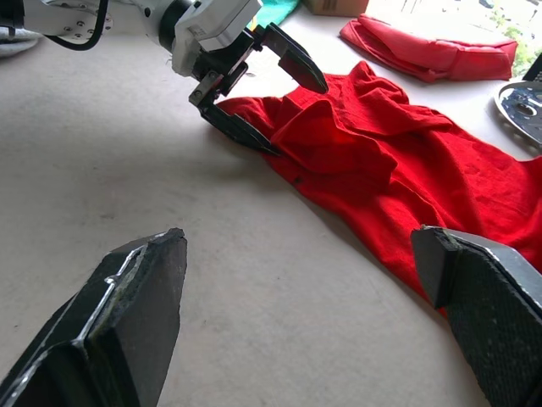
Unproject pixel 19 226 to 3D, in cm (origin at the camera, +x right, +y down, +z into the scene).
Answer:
(-16.5, 1.6, 21.4)

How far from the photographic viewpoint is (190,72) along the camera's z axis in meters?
0.29

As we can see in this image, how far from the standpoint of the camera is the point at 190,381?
167mm

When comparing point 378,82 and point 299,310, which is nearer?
point 299,310

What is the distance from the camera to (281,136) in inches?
11.21

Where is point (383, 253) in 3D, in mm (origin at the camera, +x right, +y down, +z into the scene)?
(79, 36, 234)

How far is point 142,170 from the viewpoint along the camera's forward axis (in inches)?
10.14

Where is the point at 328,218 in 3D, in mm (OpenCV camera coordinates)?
(42, 12, 247)

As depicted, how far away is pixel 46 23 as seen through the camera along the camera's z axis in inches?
10.18

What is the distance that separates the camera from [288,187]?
264 mm

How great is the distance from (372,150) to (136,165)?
0.19 meters

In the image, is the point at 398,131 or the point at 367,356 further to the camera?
the point at 398,131

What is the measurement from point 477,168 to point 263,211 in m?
0.23

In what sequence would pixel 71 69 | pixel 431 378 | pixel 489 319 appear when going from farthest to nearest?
pixel 71 69, pixel 431 378, pixel 489 319

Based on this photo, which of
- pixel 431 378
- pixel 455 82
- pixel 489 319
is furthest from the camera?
pixel 455 82

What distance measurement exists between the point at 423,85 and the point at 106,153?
16.31 inches

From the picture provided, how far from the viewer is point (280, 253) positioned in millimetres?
222

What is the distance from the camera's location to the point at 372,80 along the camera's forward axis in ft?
1.28

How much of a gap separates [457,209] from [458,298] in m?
0.23

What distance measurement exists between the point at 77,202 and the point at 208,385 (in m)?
0.15

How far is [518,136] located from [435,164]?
0.17 meters

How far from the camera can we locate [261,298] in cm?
20.0

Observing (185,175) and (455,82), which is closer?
(185,175)
